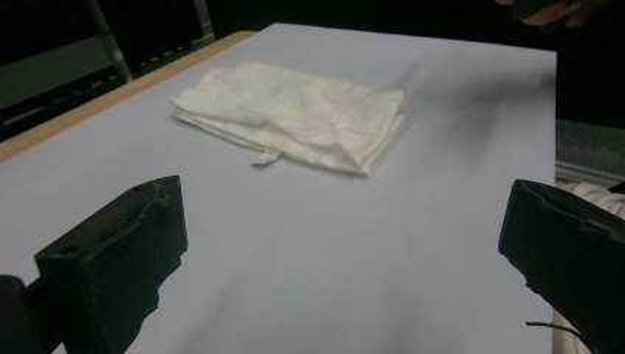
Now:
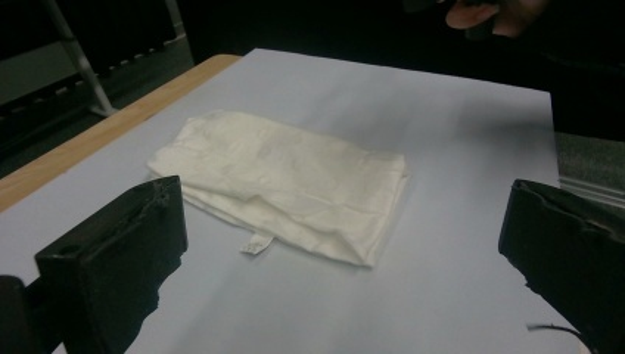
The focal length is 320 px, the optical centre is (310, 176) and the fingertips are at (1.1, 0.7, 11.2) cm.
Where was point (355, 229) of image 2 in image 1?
[354, 145]
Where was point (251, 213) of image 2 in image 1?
[261, 136]
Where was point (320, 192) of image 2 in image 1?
[325, 121]
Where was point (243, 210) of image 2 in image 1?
[255, 134]
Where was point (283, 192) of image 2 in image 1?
[291, 120]
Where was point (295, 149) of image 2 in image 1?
[304, 89]
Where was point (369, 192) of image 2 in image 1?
[368, 119]
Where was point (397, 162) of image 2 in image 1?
[395, 94]
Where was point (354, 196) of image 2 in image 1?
[355, 123]
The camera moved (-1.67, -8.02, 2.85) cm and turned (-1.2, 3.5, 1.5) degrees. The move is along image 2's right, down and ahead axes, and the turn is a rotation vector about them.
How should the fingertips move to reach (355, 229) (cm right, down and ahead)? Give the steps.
In image 1: (354, 145)
Lens distortion: small
Corrected for the turn = (354, 145) rotated by (1.2, -3.5, -1.5) degrees = (333, 138)
Shift in y = 138 − 229 = -91 px
Pixels from centre = 138 − 176 = -38 px
Depth = (focal length × move down − pixels from centre × move ahead) / shift = (320 × (-8.02) − (-38) × 2.85) / (-91) = (-2566.4 − (-108.3)) / (-91) = -2458.1 / (-91) = 27.0 cm
Right of the camera = (x − centre x) × depth / focal length = (355 − 310) × 27.0 / 320 = 3.8 cm
Down from the camera = (y − centre y) × depth / focal length = (229 − 176) × 27.0 / 320 = 4.5 cm
From the fingertips = (right, down, depth) − fingertips = (3.8, 4.5, 27.0) − (1.1, 0.7, 11.2) = (2.7, 3.8, 15.8) cm
Would the fingertips close on that exact spot? no
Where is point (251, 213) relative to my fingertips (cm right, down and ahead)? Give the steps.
In image 1: (261, 136)
Lens distortion: small
Corrected for the turn = (261, 136) rotated by (1.2, -3.5, -1.5) degrees = (239, 130)
Shift in y = 130 − 213 = -83 px
Pixels from centre = 130 − 176 = -46 px
Depth = (focal length × move down − pixels from centre × move ahead) / shift = (320 × (-8.02) − (-46) × 2.85) / (-83) = (-2566.4 − (-131.1)) / (-83) = -2435.3 / (-83) = 29.3 cm
Right of the camera = (x − centre x) × depth / focal length = (251 − 310) × 29.3 / 320 = -5.4 cm
Down from the camera = (y − centre y) × depth / focal length = (213 − 176) × 29.3 / 320 = 3.4 cm
From the fingertips = (right, down, depth) − fingertips = (-5.4, 3.4, 29.3) − (1.1, 0.7, 11.2) = (-6.5, 2.7, 18.1) cm
Would the fingertips close on that exact spot? no
